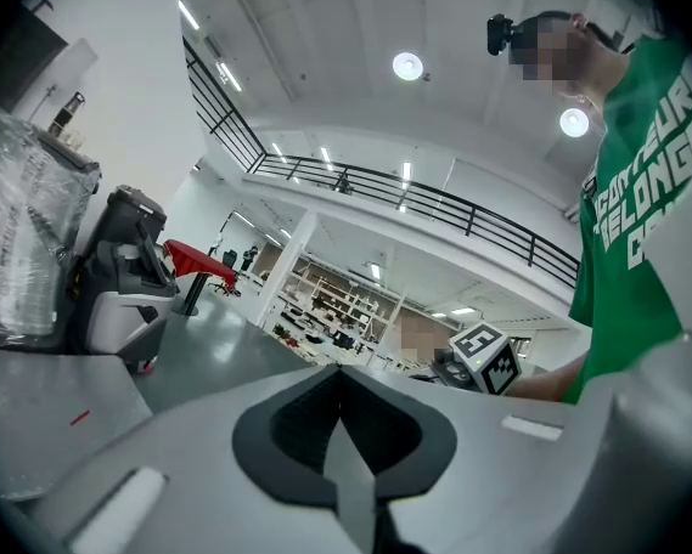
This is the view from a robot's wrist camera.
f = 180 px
Input: What's the camera's distance to the surface at (327, 320)?
Output: 2.99m
Input: The surface at (482, 350) further away than the surface at (191, 238)? Yes or no?
Output: No
Input: Camera distance of the surface at (468, 225)?
Output: 2.82m
Input: the depth at the surface at (461, 250)?
Output: 2.61m
